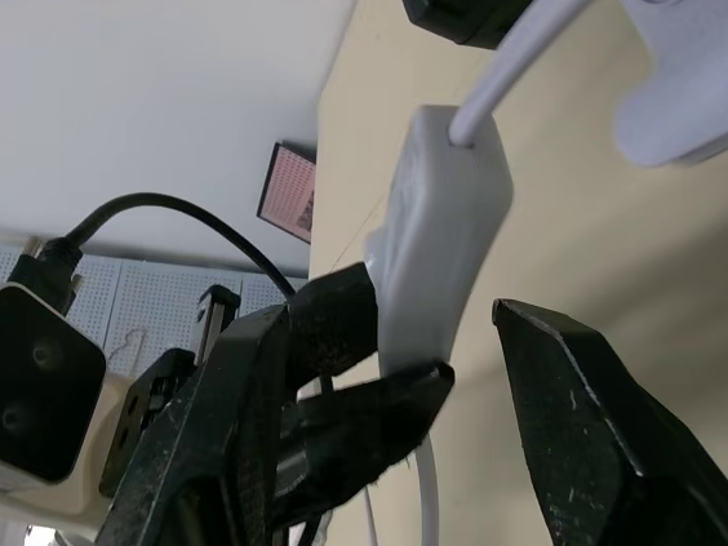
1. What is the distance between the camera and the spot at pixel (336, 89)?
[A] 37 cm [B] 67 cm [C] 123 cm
[B]
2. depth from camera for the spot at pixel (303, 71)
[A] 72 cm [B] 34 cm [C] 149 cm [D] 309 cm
[A]
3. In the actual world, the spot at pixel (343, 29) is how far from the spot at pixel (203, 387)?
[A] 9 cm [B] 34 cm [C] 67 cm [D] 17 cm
[C]
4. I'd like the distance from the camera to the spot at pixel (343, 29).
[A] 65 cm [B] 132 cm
[A]
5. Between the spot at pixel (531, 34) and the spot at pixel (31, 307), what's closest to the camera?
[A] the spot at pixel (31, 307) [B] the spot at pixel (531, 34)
[B]
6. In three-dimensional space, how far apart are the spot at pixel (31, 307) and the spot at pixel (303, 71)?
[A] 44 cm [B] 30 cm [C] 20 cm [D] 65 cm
[D]
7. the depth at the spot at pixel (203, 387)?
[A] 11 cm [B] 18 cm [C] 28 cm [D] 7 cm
[D]
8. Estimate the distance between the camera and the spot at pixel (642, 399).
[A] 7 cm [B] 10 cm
[A]
